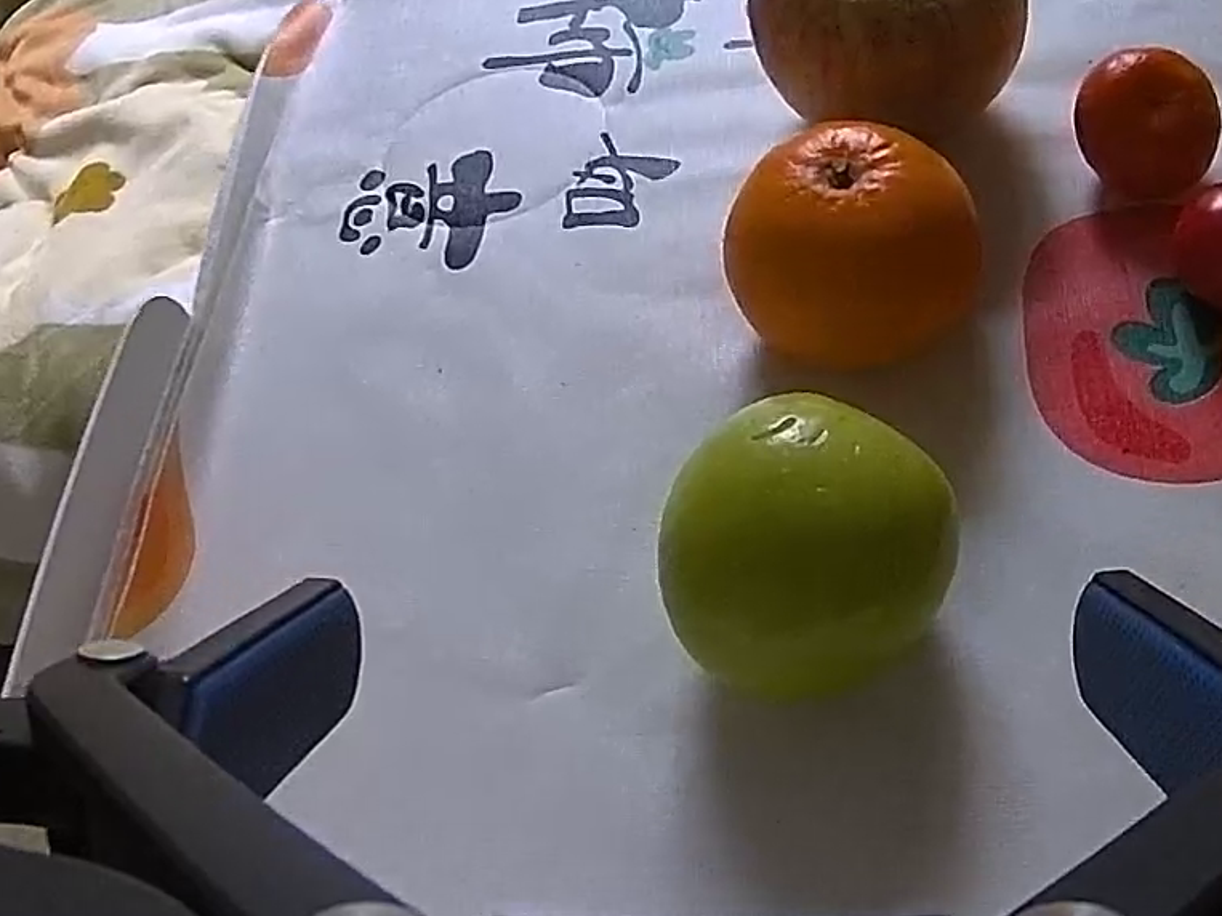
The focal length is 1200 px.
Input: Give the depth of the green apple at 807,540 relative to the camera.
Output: The depth is 20.2 cm.
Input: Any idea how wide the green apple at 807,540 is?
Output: That'd be about 5.3 cm.
